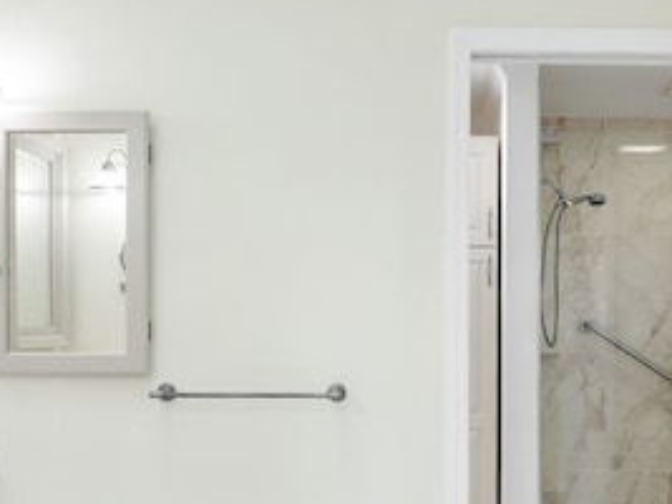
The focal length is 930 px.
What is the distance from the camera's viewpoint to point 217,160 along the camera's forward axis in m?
2.54

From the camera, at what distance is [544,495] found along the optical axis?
14.3 ft

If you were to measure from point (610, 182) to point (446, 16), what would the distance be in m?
2.22

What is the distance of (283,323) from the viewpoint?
2500 millimetres

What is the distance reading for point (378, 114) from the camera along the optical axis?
255 centimetres

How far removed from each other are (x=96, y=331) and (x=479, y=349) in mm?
1926

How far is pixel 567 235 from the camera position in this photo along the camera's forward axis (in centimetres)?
449

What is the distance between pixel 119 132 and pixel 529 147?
1795 mm

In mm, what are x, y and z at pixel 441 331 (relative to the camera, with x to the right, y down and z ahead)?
(284, 216, 2486)

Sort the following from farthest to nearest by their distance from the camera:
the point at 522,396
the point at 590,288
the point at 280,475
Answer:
the point at 590,288
the point at 522,396
the point at 280,475

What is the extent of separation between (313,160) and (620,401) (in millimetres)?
2545

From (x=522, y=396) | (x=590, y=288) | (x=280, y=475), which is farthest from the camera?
(x=590, y=288)

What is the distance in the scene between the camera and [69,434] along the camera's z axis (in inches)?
97.7

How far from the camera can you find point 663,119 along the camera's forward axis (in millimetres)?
4533

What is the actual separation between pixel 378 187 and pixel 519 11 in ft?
2.00

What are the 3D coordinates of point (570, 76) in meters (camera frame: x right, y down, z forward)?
(0.95, -0.70, 3.86)

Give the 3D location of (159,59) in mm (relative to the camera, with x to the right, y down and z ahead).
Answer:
(-478, -517, 2573)

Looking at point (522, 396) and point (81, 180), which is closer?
point (81, 180)

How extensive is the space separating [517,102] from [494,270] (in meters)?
0.71

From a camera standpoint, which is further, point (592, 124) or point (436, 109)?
point (592, 124)

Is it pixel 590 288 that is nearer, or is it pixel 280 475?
pixel 280 475

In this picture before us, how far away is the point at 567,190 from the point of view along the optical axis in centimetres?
452

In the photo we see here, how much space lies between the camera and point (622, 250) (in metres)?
4.48
